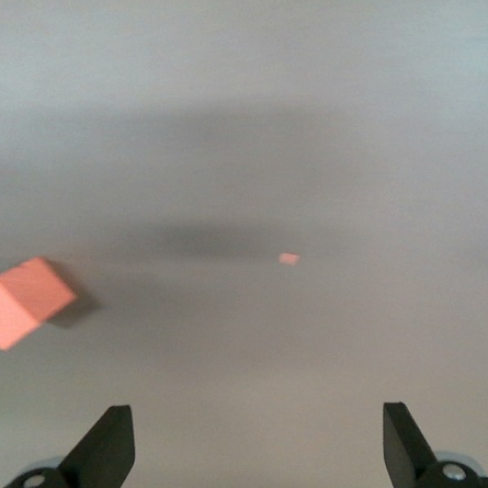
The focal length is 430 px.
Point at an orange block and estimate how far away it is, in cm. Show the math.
Location: (18, 302)
Endpoints: (0, 274), (37, 327)
Span in pixels = √((37 - 0)² + (327 - 274)²) = 65 px
Physical span ≈ 6.3 cm
Distance = focal length × physical span / span in pixels = 430 × 6.3 / 65 = 41.7 cm
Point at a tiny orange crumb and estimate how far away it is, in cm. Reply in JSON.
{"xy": [288, 259], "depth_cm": 41.4}
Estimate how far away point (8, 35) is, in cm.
37.1
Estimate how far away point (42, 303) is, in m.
0.428
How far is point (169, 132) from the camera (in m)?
0.385
